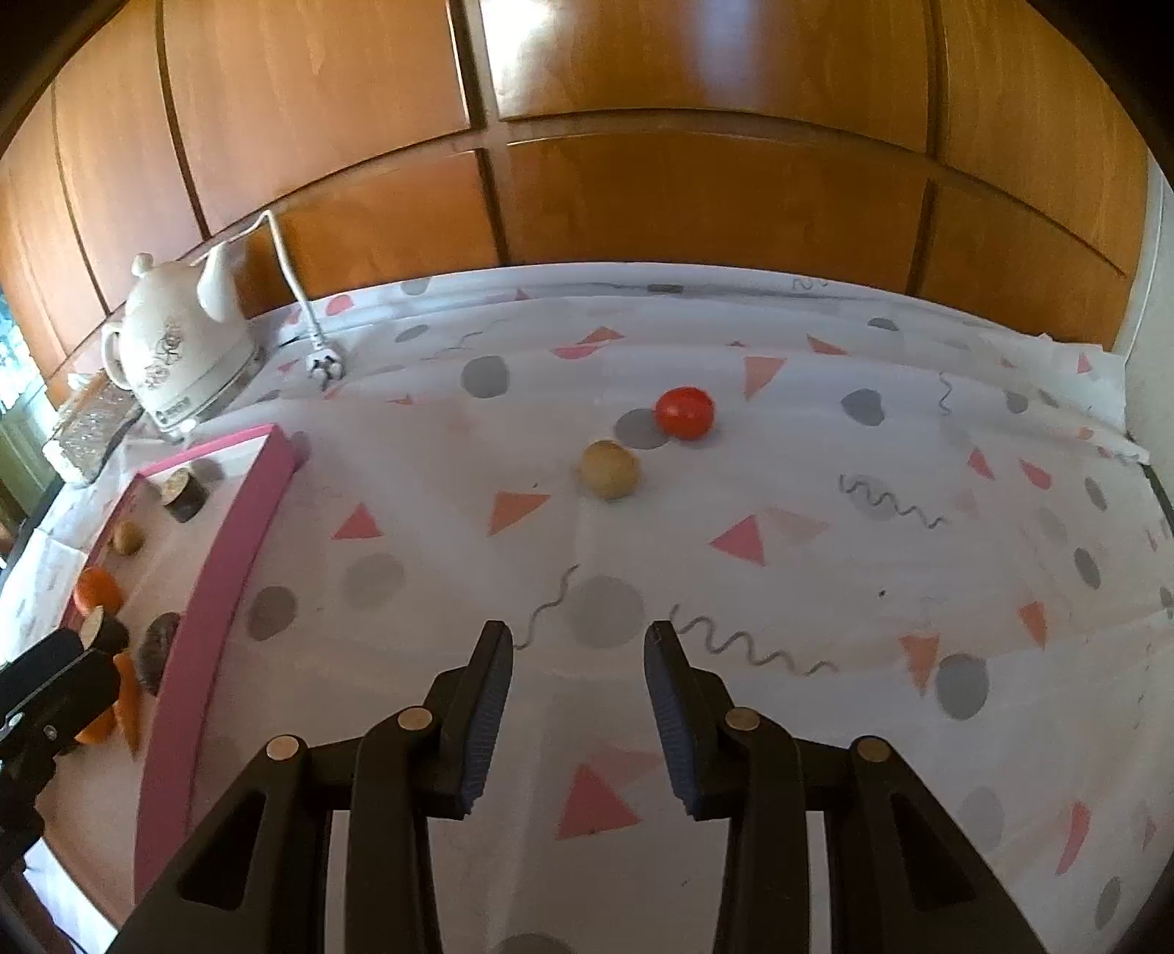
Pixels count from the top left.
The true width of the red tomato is 31 mm.
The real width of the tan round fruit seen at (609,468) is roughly 28 mm.
